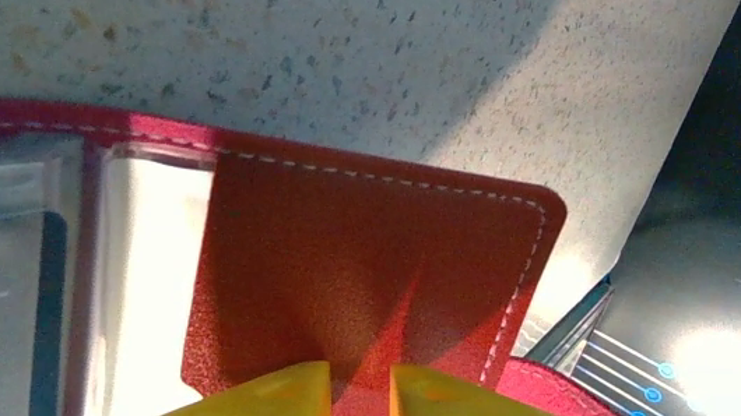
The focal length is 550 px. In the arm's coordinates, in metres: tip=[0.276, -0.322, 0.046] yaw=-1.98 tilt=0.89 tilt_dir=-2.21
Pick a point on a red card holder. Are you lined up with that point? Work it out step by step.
Red card holder: pixel (367, 263)
Going straight down, the gripper lands at: (359, 391)
Offset right in the picture ~ 0.006 m
Offset up in the picture ~ 0.024 m
Picture right, in the arm's axes = (cos(yaw), sin(yaw)) = (cos(-1.98), sin(-1.98)) = (-0.398, -0.917)
Picture up, in the arm's axes = (-sin(yaw), cos(yaw)) = (0.917, -0.398)
Move = offset right * picture right + offset up * picture up = 0.006 * (-0.398, -0.917) + 0.024 * (0.917, -0.398) = (0.020, -0.015) m
Target = tip + move = (0.276, -0.322) + (0.020, -0.015) = (0.296, -0.337) m
Length of the move = sqrt(0.020**2 + (-0.015)**2) = 0.025 m
Lined up (within 0.02 m)? 0.025 >= 0.02, so no
